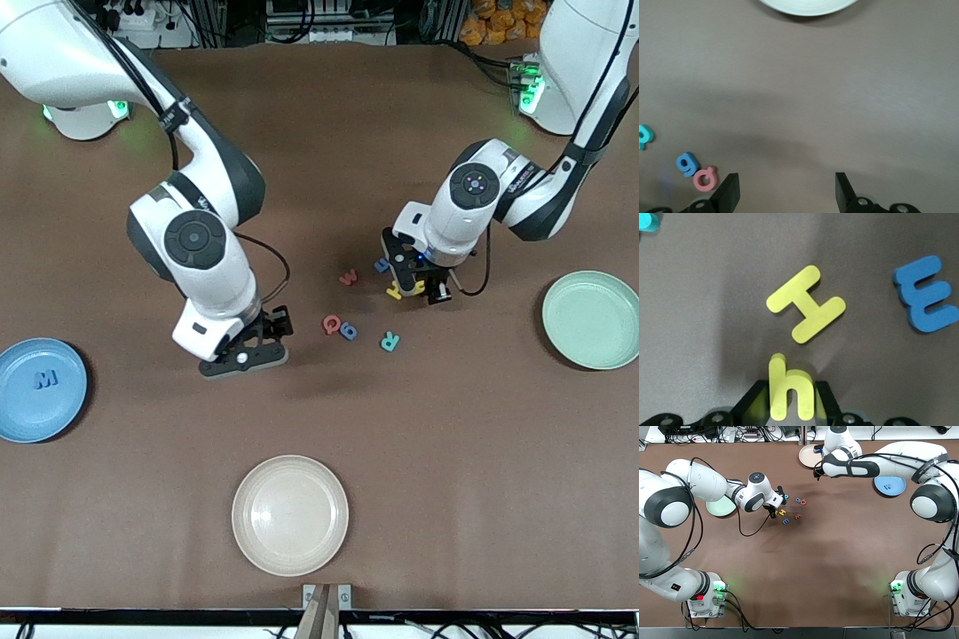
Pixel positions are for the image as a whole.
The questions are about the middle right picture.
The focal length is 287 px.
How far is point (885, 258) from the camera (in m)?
0.15
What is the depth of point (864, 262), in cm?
15.1
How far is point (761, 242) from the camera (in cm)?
15.0
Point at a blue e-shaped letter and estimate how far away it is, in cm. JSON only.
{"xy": [927, 294], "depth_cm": 14.5}
